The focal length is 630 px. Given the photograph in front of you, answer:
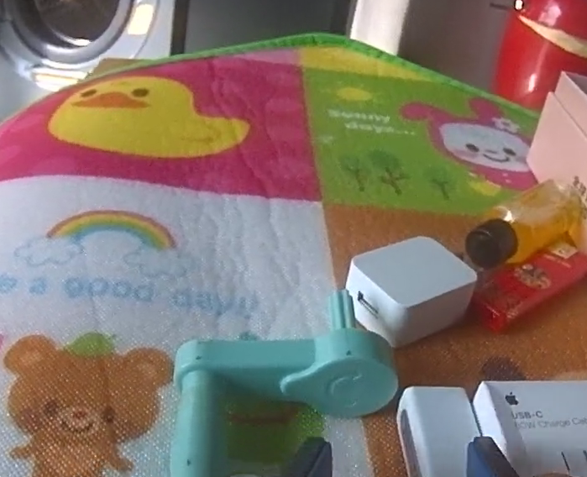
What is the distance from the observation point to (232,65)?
0.461 meters

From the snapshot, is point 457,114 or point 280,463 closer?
point 280,463

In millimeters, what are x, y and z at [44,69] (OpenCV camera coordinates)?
(-619, -419, 1424)

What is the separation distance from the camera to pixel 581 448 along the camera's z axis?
0.501 ft

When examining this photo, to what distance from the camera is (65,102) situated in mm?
385

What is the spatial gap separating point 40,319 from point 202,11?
46.76 inches

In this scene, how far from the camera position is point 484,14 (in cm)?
134.2

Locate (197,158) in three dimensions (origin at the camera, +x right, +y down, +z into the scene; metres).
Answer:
(-0.053, -0.044, 0.339)

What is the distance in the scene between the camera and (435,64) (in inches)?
56.02

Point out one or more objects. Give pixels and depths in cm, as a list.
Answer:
- cartoon play mat (101,266): 24.3 cm

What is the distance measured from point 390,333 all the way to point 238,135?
184 mm

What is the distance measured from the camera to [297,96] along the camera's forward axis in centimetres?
43.2

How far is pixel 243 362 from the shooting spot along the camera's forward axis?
0.616ft

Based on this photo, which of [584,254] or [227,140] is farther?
[227,140]

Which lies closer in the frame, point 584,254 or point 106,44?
point 584,254

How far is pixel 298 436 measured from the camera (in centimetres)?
19.1

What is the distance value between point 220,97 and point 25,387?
26.8 cm

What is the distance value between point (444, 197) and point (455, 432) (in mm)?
189
